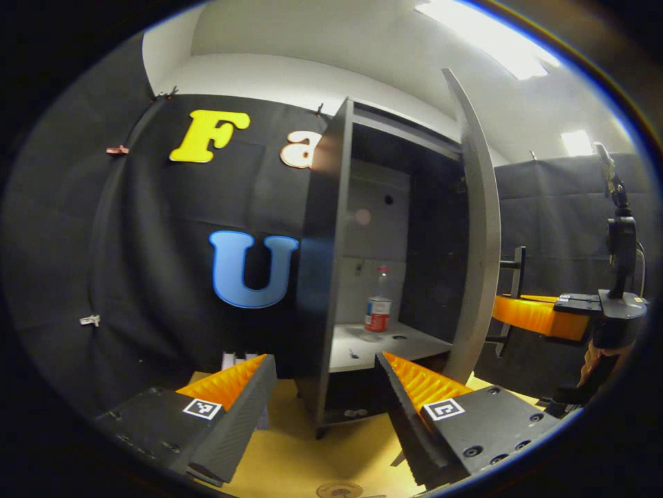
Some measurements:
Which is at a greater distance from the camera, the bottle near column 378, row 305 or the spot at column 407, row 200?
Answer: The spot at column 407, row 200.
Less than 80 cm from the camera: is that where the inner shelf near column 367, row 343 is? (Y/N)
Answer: Y.
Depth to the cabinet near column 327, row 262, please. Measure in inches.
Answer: Approximately 15.9 in.
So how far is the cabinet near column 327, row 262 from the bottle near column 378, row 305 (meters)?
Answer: Approximately 0.241 m.
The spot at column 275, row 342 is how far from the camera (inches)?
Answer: Approximately 29.8 in.
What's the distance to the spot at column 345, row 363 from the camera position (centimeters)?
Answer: Approximately 38.7 cm.
